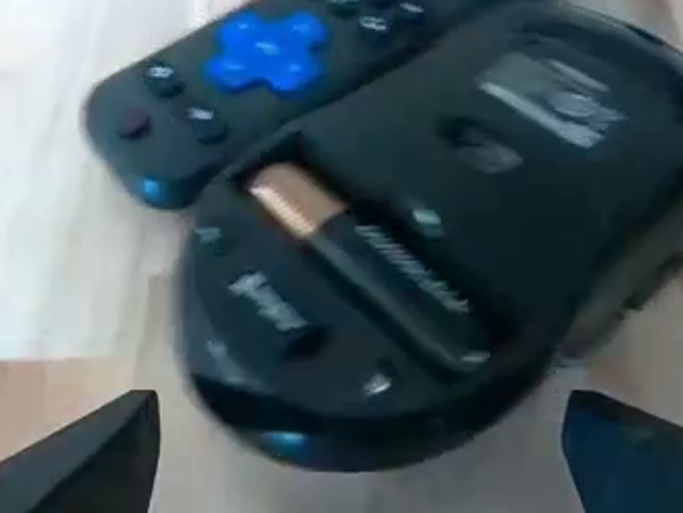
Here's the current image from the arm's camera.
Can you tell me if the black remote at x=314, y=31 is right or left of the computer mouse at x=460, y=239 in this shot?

Left.

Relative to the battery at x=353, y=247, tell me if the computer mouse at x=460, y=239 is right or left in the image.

Right.

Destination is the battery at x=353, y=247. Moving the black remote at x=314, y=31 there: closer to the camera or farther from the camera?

Closer.

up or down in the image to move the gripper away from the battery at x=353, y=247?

Down.

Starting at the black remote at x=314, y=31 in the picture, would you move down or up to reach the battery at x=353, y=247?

Down.

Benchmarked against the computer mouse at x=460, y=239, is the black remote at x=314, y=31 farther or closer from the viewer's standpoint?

Farther.

